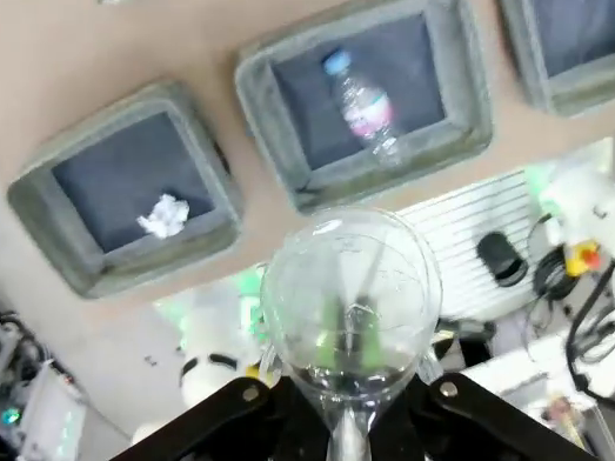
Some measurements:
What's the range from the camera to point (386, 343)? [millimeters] Roughly 103 mm.
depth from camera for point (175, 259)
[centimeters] Depth: 58.5 cm.
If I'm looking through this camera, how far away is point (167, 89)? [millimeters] Point (167, 89) sits about 455 mm away.
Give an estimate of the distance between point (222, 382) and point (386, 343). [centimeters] My estimate is 64.8 cm.
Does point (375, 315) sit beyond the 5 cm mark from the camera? Yes.
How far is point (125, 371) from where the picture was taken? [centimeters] The camera is 208.0 cm from point (125, 371).
